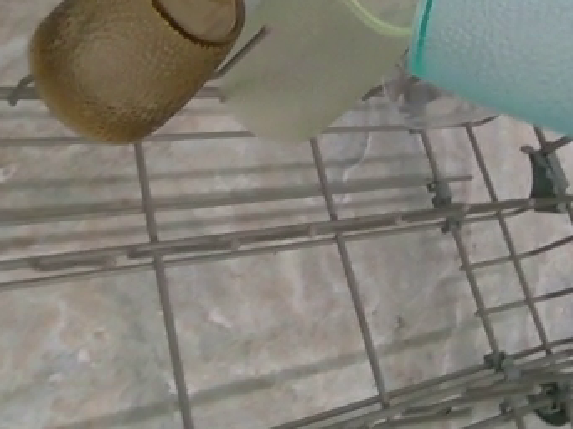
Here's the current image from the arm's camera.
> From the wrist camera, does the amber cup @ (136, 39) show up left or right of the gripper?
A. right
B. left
B
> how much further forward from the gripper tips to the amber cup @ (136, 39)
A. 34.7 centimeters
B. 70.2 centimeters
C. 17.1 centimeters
C
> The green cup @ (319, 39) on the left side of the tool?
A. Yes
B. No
B
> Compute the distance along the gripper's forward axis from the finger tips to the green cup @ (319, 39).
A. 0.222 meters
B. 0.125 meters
A
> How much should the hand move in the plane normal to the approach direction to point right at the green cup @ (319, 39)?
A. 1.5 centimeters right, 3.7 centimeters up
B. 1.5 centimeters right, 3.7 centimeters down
B
